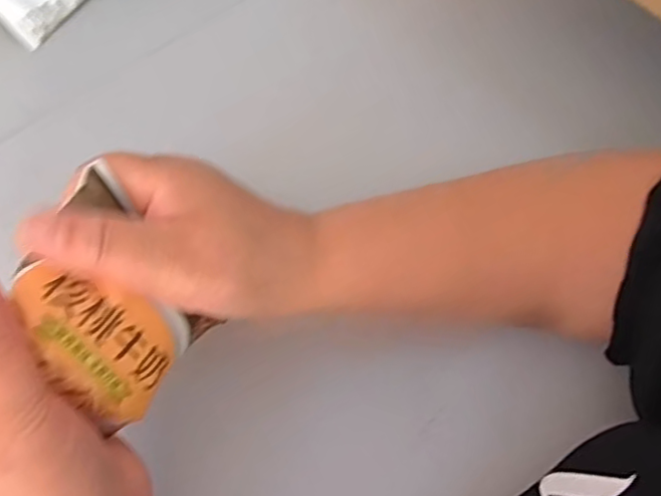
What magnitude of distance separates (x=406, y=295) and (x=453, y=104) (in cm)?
18.3

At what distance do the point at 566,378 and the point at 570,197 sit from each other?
10.2 cm

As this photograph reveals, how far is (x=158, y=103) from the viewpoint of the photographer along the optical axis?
45.4cm

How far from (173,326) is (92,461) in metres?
0.062

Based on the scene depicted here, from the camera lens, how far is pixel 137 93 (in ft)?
1.495

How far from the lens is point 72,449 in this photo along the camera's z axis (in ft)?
0.740

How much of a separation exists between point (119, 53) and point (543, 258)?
0.347 metres

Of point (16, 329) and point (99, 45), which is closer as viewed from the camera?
point (16, 329)

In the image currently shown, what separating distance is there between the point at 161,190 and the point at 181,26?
0.862 feet

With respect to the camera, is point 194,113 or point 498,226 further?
point 194,113

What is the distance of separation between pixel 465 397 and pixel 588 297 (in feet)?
0.288

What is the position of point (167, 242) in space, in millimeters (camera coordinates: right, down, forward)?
(-65, -2, 245)

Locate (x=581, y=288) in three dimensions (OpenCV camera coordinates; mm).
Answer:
(118, 19, 292)

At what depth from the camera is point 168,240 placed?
0.246m

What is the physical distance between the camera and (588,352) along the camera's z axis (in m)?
0.323

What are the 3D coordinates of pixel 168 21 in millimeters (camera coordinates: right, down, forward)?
(-125, -175, 469)

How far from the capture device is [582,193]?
0.285 metres

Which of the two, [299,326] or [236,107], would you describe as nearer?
[299,326]

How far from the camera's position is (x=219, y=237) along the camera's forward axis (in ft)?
0.836

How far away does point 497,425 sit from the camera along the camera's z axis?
0.334 meters

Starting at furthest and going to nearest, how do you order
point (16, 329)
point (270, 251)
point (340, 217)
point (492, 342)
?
point (492, 342) → point (340, 217) → point (270, 251) → point (16, 329)

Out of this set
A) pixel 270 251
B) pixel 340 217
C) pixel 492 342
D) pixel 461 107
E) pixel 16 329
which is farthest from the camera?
pixel 461 107

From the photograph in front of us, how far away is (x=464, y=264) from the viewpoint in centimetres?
29.1
